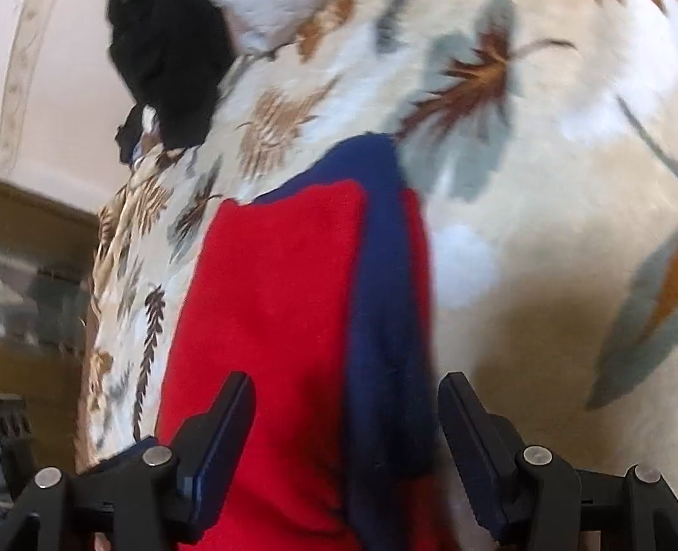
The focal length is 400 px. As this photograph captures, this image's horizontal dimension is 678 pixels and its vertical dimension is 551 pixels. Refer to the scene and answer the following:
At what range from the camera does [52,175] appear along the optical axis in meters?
1.213

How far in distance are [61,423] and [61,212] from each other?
0.781 m

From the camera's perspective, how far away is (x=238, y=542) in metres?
0.128

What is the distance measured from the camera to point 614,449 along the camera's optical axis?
10.2cm

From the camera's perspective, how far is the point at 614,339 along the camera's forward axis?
113 millimetres

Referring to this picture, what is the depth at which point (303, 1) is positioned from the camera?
1.225 feet

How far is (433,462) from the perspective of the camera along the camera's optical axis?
5.56 inches

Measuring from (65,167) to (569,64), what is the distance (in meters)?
1.597

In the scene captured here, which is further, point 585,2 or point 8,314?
point 8,314

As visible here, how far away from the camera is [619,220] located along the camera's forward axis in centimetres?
12.1

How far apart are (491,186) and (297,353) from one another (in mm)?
121

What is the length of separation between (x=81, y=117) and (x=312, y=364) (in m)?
1.312

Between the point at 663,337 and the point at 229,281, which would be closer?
the point at 663,337

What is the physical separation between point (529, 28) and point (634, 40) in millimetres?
69

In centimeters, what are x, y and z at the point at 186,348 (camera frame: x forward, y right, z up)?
(23.8, -9.8, -4.7)

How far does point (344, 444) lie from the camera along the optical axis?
0.477ft

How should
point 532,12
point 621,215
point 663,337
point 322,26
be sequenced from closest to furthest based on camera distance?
point 663,337 → point 621,215 → point 532,12 → point 322,26

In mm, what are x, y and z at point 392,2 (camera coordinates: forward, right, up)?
(295, 49, 251)

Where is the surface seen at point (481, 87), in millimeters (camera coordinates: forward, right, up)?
(201, 83, 110)

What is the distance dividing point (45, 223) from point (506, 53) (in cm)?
155.9

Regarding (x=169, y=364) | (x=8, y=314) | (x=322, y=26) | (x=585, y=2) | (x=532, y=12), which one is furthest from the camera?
(x=8, y=314)

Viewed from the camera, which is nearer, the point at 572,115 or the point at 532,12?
the point at 572,115

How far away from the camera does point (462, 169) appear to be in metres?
0.194
